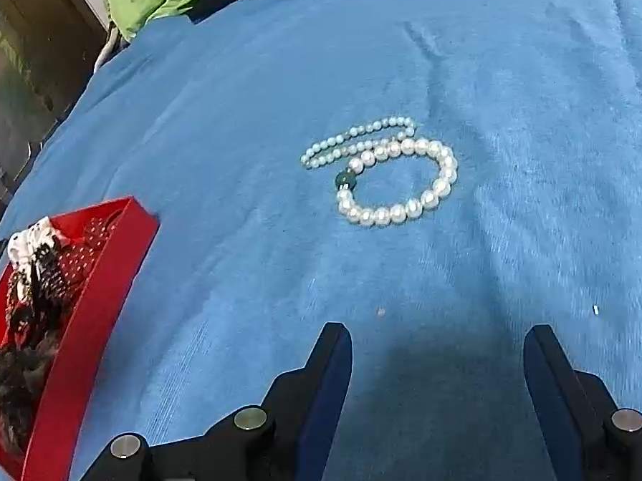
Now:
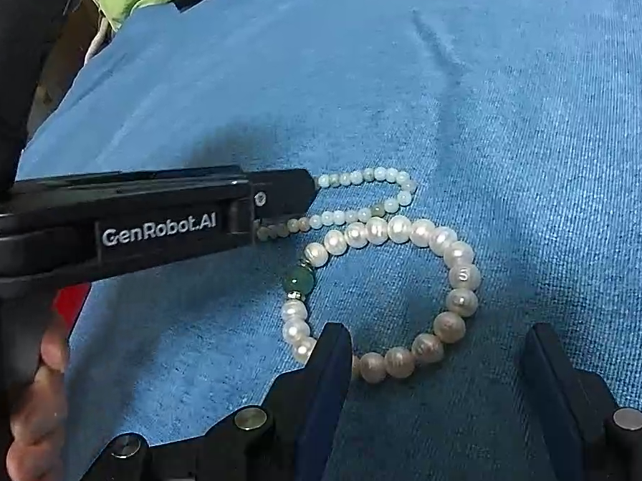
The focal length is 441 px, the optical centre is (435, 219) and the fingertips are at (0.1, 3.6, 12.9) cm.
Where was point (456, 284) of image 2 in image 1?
[444, 168]
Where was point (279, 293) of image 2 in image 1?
[331, 191]
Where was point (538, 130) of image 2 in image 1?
[491, 88]
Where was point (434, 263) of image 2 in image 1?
[430, 163]
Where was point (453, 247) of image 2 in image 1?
[441, 150]
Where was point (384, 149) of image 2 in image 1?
[393, 107]
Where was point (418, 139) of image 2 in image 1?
[415, 99]
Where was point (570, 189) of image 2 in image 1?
[509, 117]
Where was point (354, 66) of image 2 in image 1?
[364, 58]
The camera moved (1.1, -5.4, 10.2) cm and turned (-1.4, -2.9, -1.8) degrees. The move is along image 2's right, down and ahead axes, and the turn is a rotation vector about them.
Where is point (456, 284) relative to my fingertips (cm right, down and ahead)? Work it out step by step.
In image 1: (444, 168)
Lens distortion: small
Without the rotation = (444, 168) rotated by (1.4, 2.9, 1.8) degrees = (468, 158)
Parallax in y = 158 − 284 = -126 px
Pixels from centre = 158 − 219 = -61 px
Depth = (focal length × move down − pixels from centre × move ahead) ÷ parallax = (441 × (-5.4) − (-61) × 10.2) ÷ (-126) = (-2381.4 − (-622.2)) ÷ (-126) = -1759.2 ÷ (-126) = 14.0 cm
Right of the camera = (x − centre x) × depth ÷ focal length = (456 − 435) × 14.0 ÷ 441 = 0.7 cm
Down from the camera = (y − centre y) × depth ÷ focal length = (284 − 219) × 14.0 ÷ 441 = 2.1 cm
Offset = (right, down, depth) − fingertips = (0.7, 2.1, 14.0) − (0.1, 3.6, 12.9) = (0.6, -1.5, 1.1) cm
Is that point where the fingertips would close? maybe
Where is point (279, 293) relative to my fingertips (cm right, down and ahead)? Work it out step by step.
In image 1: (331, 191)
Lens distortion: small
Without the rotation = (331, 191) rotated by (1.4, 2.9, 1.8) degrees = (355, 178)
Parallax in y = 178 − 293 = -115 px
Pixels from centre = 178 − 219 = -41 px
Depth = (focal length × move down − pixels from centre × move ahead) ÷ parallax = (441 × (-5.4) − (-41) × 10.2) ÷ (-115) = (-2381.4 − (-418.2)) ÷ (-115) = -1963.2 ÷ (-115) = 17.1 cm
Right of the camera ≈ -6.4 cm
Down from the camera ≈ 3.0 cm
Offset = (right, down, depth) − fingertips = (-6.4, 3.0, 17.1) − (0.1, 3.6, 12.9) = (-6.5, -0.6, 4.2) cm
Is that point where the fingertips would close? no
